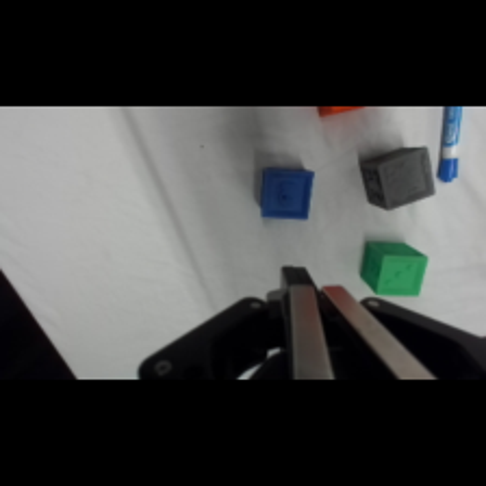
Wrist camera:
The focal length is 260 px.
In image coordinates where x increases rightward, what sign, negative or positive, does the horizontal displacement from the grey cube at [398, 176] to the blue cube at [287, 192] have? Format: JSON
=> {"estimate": "negative"}
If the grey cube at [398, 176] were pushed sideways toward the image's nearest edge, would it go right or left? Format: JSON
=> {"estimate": "right"}
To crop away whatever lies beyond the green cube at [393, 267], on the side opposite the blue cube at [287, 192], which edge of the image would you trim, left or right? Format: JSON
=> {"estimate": "right"}
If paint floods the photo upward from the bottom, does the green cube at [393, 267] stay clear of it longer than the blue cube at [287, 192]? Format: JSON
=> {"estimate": "no"}
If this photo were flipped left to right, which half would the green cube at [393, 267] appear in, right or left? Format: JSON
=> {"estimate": "left"}
